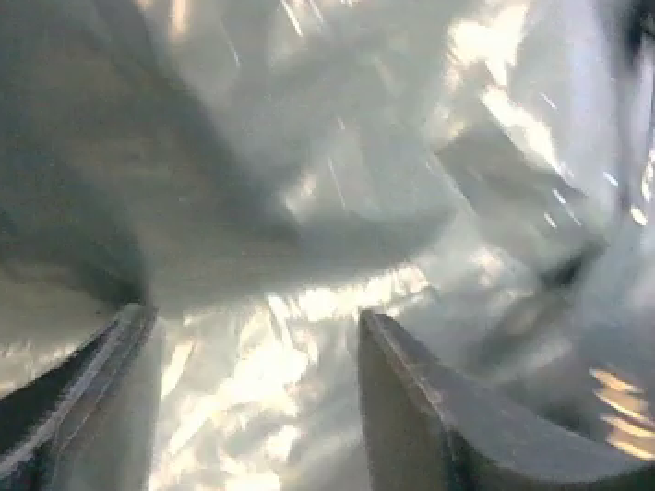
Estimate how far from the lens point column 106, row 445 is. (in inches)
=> Roughly 4.0 inches from the viewpoint.
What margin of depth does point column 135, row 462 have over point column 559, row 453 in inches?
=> 2.1 inches more distance.
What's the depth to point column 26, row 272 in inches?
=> Estimated at 5.4 inches.
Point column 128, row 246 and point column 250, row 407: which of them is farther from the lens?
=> It would be point column 250, row 407.
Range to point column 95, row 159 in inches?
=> That's 5.2 inches.
